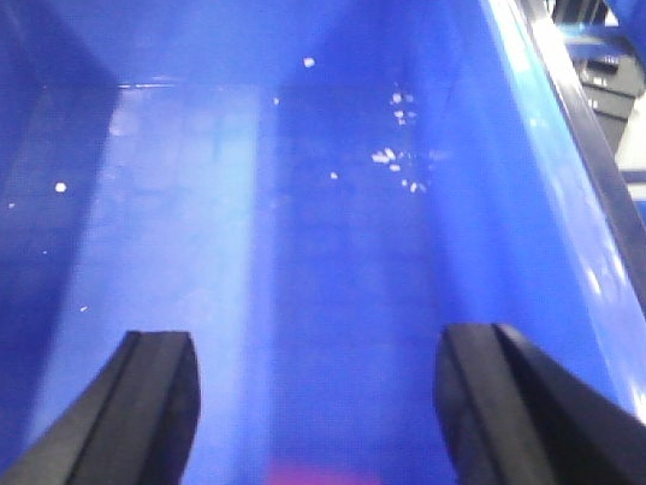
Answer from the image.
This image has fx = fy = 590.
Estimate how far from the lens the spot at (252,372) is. Estimated at 358 mm.
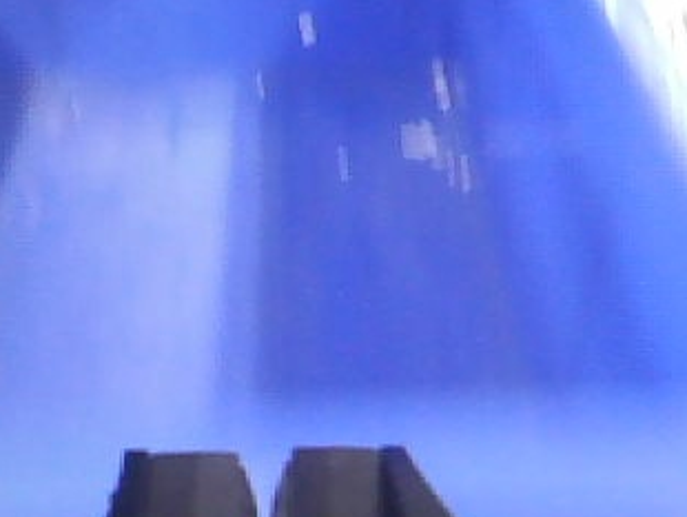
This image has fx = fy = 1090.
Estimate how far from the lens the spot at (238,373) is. Estimated at 447 mm.
